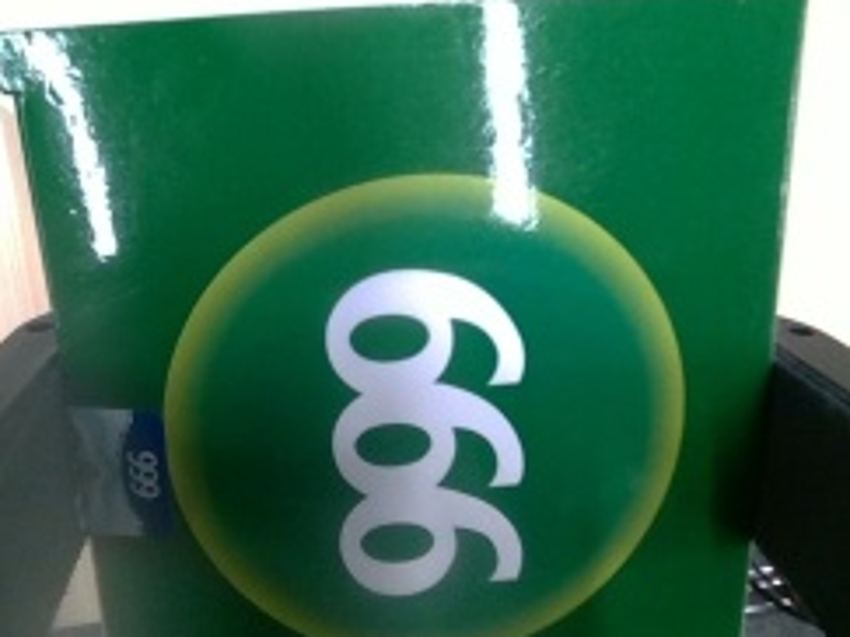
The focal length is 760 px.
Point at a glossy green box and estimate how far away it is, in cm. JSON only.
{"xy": [407, 218], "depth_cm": 7.2}
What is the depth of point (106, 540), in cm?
8.4
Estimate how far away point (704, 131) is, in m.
0.070
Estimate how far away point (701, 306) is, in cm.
7.5
